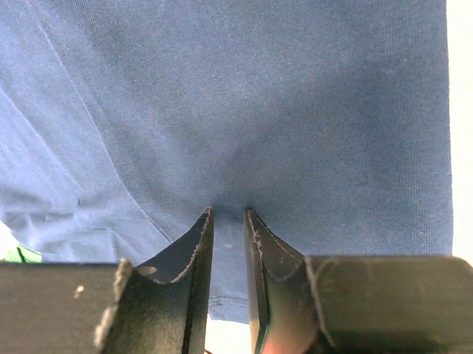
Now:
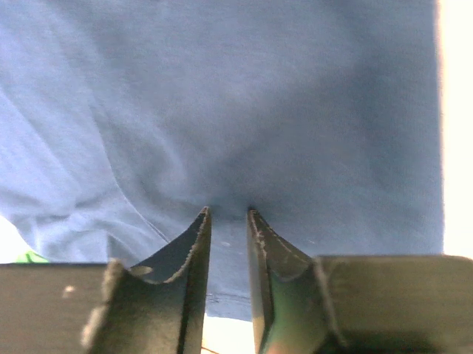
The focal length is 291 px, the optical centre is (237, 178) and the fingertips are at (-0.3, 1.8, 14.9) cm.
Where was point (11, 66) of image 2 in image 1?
[10, 63]
